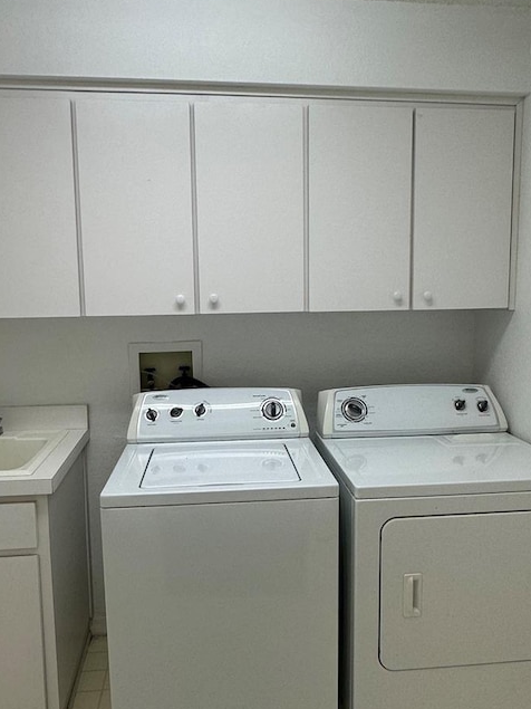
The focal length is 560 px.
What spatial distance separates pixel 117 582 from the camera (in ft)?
5.13

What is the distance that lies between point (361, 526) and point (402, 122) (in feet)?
4.60

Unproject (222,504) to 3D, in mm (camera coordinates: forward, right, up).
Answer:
(1569, -120, -419)

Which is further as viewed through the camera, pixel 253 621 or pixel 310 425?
pixel 310 425

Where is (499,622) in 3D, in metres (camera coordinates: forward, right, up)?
(1.68, 0.70, -0.81)

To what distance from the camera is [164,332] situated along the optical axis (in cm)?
234

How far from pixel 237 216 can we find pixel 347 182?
42 centimetres

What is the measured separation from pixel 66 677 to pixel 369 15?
2487 millimetres

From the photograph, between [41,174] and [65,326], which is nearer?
[41,174]

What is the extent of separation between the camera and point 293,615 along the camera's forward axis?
63.9 inches

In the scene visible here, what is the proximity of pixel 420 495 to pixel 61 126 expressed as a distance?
5.41ft

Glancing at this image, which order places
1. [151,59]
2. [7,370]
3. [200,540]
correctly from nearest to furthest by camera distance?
[200,540] < [151,59] < [7,370]

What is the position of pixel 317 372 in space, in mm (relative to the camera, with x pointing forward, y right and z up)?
(2436, 225, -78)

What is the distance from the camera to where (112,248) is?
1.96 metres

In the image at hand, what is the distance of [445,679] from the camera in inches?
66.6

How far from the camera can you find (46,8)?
71.5 inches

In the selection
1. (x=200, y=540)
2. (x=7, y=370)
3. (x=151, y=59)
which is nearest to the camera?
(x=200, y=540)

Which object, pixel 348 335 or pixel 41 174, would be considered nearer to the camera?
pixel 41 174

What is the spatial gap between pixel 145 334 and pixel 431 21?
1557 millimetres

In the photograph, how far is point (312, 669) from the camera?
165 cm

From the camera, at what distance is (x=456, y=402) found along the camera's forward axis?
7.27 feet

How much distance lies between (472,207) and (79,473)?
1846 mm

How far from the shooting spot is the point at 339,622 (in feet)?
5.88
